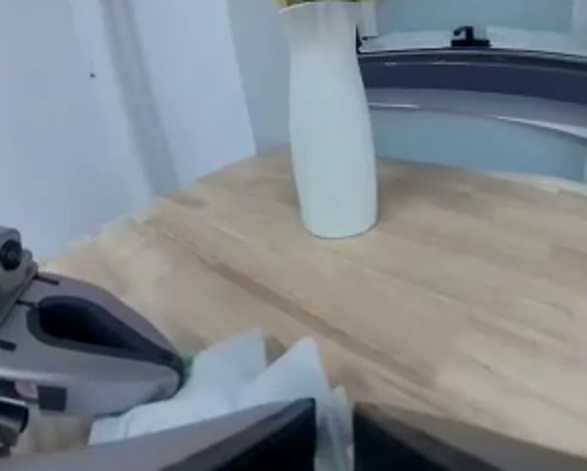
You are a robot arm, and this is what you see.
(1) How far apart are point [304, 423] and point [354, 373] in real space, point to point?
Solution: Measured in 3D, the distance from point [304, 423] to point [354, 373] is 10.5 cm.
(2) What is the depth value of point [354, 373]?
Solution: The depth of point [354, 373] is 19.1 cm.
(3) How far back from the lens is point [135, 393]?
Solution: From where the picture was taken, point [135, 393] is about 14.4 cm away.
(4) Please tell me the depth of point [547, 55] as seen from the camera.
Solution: Along the camera's viewing axis, point [547, 55] is 48.1 cm out.
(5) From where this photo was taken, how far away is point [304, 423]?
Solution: Point [304, 423] is at a depth of 9.6 cm.
